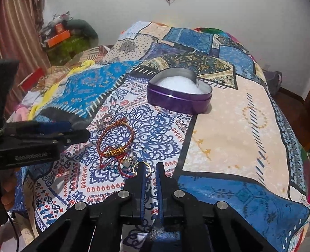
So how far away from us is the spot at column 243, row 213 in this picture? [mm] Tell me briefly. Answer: It's 80 millimetres away.
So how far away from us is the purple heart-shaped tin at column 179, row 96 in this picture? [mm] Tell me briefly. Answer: It's 190 millimetres away.
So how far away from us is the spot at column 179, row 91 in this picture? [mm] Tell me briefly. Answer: It's 185 millimetres away.
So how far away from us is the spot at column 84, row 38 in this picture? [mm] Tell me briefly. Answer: It's 1347 millimetres away.
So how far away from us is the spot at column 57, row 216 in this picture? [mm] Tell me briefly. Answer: It's 88 millimetres away.
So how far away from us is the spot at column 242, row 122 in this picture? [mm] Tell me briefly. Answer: It's 193 millimetres away.
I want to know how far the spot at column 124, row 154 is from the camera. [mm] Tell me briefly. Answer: About 159 millimetres from the camera.
